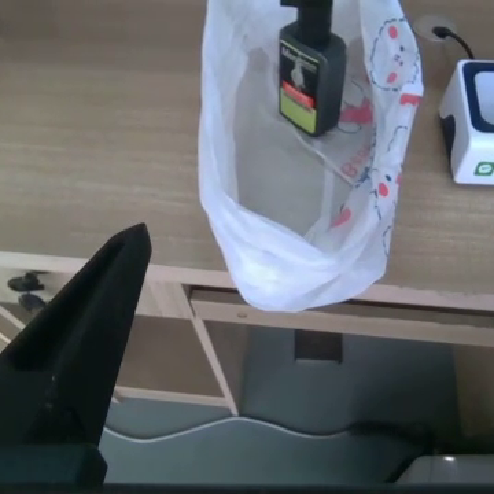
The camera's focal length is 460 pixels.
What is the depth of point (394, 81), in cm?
43.1
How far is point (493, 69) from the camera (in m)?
0.441
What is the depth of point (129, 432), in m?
0.991
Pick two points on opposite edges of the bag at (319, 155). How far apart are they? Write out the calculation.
True size ≈ 16.0 cm
Edges: (199, 155), (404, 155)
Size in the image = 404 - 199 = 205 px
